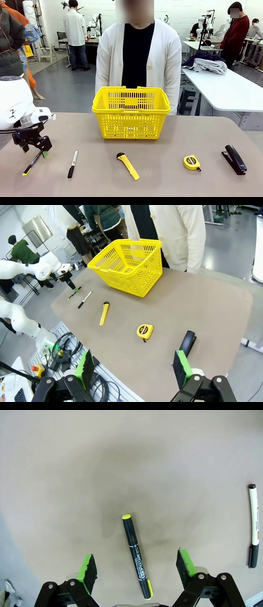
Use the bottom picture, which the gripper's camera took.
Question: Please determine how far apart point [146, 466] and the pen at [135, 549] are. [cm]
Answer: 8.8 centimetres

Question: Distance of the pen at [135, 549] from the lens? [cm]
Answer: 16.1 centimetres

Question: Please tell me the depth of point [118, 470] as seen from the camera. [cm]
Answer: 14.1 centimetres

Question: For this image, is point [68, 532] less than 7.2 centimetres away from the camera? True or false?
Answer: False

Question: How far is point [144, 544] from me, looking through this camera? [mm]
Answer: 170 millimetres

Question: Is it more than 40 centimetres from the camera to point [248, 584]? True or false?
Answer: False

